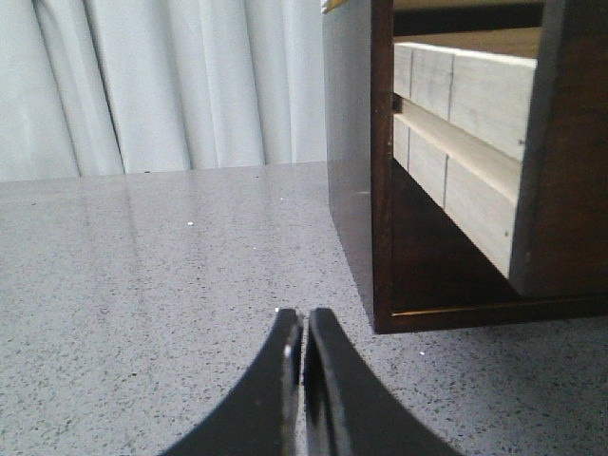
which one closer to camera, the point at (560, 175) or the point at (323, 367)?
The point at (323, 367).
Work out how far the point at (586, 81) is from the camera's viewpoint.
Approximately 10.8 centimeters.
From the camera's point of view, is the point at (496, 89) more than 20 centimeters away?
Nope.
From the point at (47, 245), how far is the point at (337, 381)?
Approximately 49.7 centimeters.
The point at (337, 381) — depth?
Approximately 8.0 centimeters.
